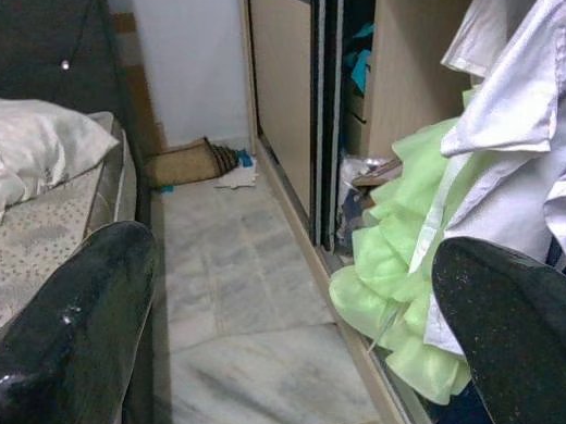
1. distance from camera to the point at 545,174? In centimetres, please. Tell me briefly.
About 49.2cm.
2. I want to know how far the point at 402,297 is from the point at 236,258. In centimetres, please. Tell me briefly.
Around 71.5cm.
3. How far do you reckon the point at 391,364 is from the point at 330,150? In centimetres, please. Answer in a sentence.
It's about 53.6cm.
